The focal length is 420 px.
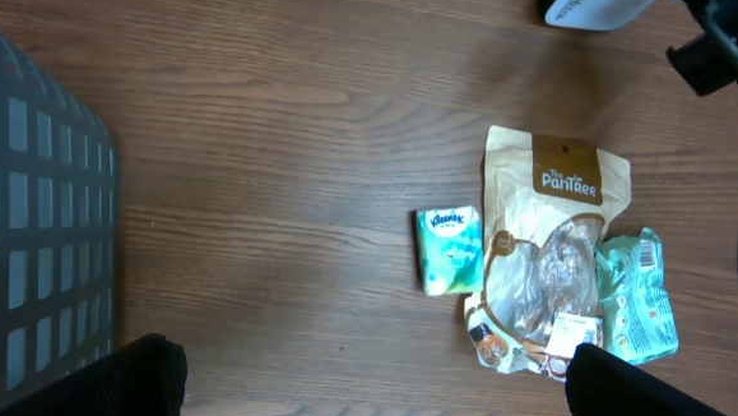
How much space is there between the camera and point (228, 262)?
36.3 centimetres

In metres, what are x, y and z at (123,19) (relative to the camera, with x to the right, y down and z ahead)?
(-0.213, -0.163, 0.358)

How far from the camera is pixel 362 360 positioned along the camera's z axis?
37.6cm

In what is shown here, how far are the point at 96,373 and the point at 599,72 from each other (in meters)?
0.481

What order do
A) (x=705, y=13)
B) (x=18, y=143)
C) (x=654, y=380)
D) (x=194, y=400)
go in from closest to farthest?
(x=654, y=380), (x=18, y=143), (x=705, y=13), (x=194, y=400)

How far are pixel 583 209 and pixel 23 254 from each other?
40.2cm

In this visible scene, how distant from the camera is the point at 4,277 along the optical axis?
6.87 inches

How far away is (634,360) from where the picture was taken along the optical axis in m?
0.379

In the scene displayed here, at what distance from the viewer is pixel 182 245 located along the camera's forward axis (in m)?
0.358

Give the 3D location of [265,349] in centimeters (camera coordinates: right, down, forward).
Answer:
(-9.1, 12.5, 36.4)

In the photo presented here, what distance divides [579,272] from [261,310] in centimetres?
29.0

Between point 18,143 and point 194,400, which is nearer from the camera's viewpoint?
point 18,143

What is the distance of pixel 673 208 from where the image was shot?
1.400 ft

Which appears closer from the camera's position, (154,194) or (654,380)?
(654,380)

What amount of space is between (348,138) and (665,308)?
1.137ft

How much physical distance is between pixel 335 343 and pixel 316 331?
0.83 inches

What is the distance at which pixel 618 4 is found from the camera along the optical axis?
378mm

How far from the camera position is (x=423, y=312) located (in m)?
0.385

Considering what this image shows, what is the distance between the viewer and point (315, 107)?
37.9 centimetres

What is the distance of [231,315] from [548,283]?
0.285m

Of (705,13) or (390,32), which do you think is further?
(390,32)

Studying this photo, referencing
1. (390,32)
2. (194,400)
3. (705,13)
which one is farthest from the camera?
(390,32)

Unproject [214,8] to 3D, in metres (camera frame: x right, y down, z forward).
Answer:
(-0.137, -0.178, 0.370)
